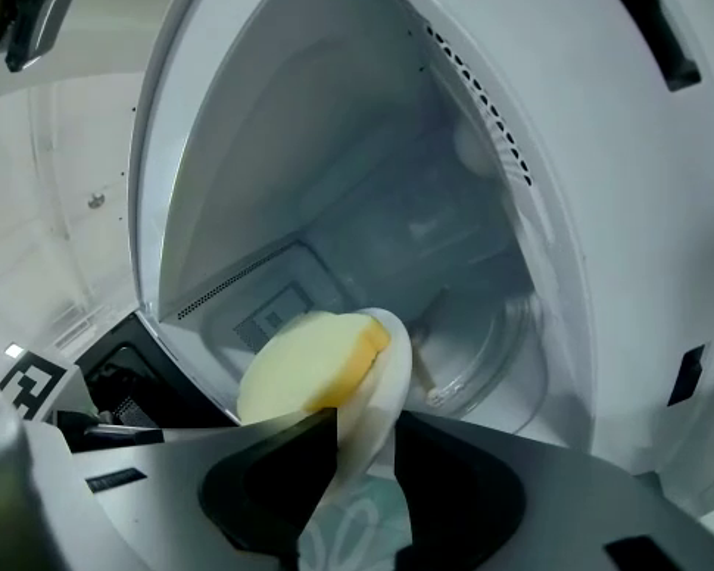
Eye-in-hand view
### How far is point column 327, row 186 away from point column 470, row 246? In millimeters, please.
~199 millimeters

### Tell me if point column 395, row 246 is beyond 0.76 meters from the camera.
Nope

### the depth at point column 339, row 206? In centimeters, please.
~32.3 centimeters

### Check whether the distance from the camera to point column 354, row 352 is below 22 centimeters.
Yep

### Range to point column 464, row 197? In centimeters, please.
~24.2 centimeters

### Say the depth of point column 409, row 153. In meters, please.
~0.245 meters

